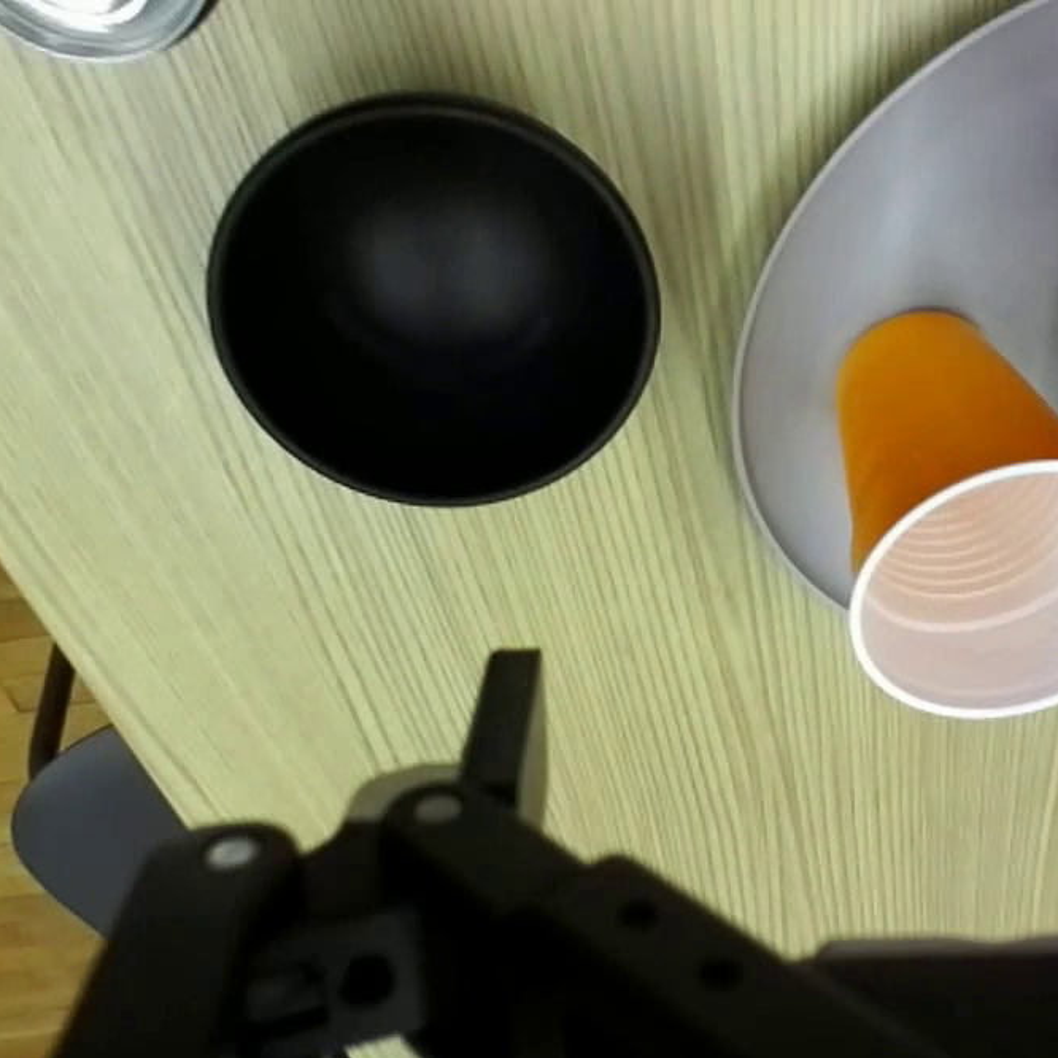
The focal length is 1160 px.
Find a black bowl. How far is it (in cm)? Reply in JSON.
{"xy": [428, 280], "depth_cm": 35.8}
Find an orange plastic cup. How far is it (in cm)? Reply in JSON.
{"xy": [1014, 545], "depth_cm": 37.8}
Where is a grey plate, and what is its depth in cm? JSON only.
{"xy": [942, 220], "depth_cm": 37.6}
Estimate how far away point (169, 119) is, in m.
0.338
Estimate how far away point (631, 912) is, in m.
0.092
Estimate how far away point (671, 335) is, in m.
0.397
